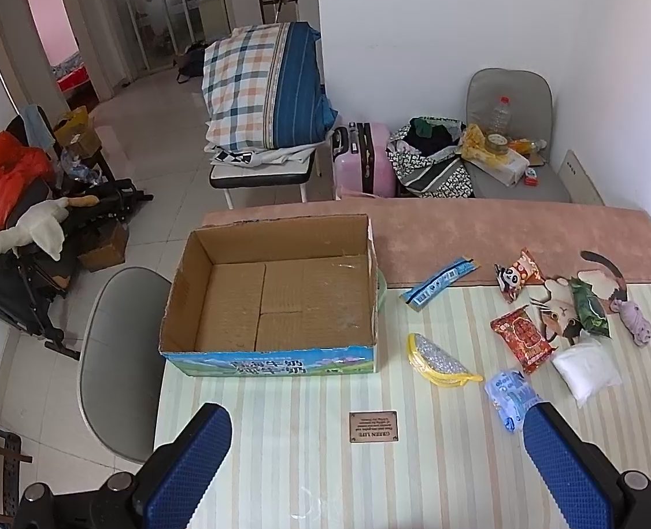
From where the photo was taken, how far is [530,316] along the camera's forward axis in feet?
1.851

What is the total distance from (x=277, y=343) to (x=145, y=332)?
27.2 cm

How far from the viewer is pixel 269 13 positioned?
313.9 centimetres

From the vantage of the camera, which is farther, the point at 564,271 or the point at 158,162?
the point at 158,162

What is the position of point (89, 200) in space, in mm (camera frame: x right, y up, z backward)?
(-1295, 373, -1596)

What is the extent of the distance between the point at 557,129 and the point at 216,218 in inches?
53.80

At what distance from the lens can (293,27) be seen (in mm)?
1252

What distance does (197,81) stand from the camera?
3.228 meters

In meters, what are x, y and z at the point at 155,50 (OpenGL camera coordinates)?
(-2.393, 2.916, -3.767)

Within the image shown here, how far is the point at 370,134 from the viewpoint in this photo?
1.323 meters

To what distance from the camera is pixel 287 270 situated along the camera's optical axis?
68.0 centimetres

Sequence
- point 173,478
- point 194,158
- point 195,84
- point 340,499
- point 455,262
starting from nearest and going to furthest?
point 173,478
point 340,499
point 455,262
point 194,158
point 195,84

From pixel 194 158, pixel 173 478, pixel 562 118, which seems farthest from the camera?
pixel 194 158

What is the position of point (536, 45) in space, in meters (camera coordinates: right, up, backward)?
(0.756, 0.879, -0.991)

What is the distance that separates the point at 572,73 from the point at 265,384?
1.489 metres

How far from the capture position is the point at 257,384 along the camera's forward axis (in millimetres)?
555

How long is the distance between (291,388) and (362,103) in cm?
119.8

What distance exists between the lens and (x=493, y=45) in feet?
3.444

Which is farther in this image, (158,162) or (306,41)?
(158,162)

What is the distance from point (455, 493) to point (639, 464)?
1.182 ft

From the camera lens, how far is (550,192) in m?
1.136

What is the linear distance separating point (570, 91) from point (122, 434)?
5.642 ft
